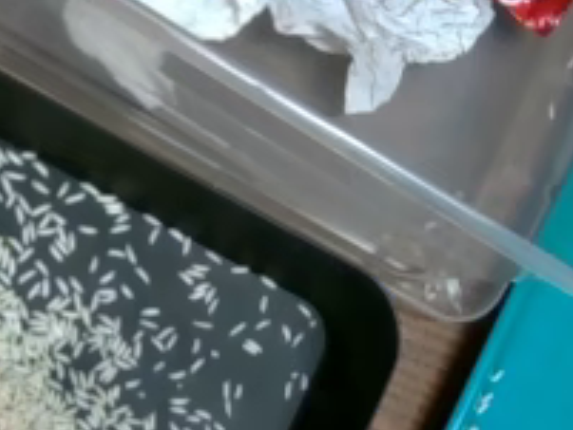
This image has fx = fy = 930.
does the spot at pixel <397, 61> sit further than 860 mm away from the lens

no

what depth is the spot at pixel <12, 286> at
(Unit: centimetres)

Close to 30.7 cm.

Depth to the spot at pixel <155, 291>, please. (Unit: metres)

Roughly 0.324 m from the viewpoint.

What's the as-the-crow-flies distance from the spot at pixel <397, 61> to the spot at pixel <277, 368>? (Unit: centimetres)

12.0 cm or so.

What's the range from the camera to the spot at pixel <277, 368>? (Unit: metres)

0.336 m from the camera.

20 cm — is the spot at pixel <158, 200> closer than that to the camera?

no

